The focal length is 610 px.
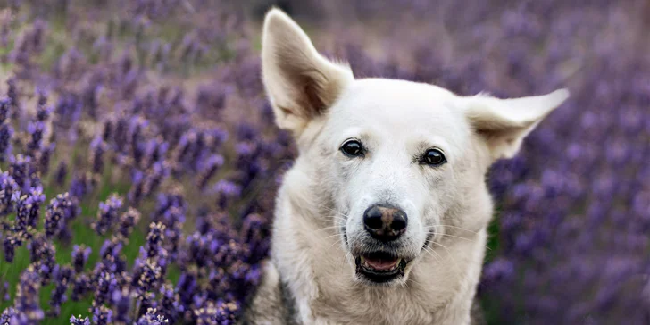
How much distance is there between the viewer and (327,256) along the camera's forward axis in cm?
252

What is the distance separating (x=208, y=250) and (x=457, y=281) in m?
1.14

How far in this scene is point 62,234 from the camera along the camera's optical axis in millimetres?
2668

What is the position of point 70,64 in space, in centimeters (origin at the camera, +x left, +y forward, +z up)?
(167, 404, 64)

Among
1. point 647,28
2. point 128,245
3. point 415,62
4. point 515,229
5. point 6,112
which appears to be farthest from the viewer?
point 647,28

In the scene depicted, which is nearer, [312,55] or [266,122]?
[312,55]

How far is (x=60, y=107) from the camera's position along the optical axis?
11.2ft

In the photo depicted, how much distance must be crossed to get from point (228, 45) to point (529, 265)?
3.37 m

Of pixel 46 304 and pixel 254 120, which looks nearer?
pixel 46 304

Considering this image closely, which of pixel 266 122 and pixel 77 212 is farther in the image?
pixel 266 122

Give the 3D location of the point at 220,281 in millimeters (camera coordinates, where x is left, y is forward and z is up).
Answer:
(481, 2840, -551)

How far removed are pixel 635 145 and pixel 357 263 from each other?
12.7 ft

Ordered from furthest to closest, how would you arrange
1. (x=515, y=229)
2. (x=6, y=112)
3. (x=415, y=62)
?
(x=415, y=62) → (x=515, y=229) → (x=6, y=112)

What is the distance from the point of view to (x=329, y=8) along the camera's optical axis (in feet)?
30.8

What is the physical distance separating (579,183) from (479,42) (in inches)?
105

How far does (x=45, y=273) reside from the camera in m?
2.26

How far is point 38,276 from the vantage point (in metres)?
2.13

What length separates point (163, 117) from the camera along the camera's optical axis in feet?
12.6

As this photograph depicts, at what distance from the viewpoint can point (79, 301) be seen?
2.62m

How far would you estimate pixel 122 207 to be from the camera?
10.7 feet

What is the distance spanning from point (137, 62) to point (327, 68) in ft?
9.05

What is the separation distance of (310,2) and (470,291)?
7.57 m

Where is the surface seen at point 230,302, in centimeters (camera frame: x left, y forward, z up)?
(42, 272, -62)
